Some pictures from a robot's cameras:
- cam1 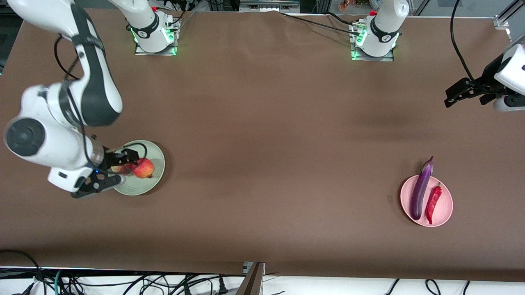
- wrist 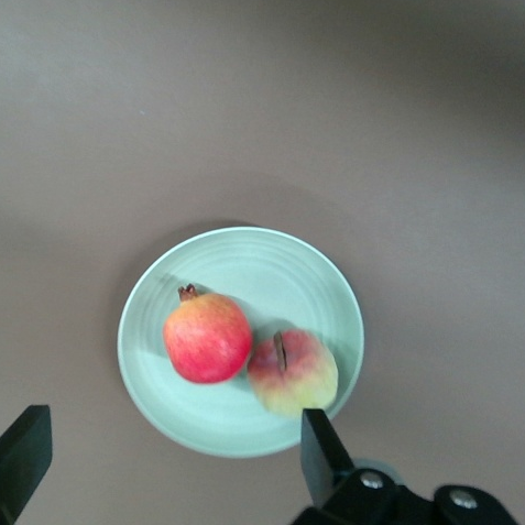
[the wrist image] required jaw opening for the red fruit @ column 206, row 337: 8 cm.
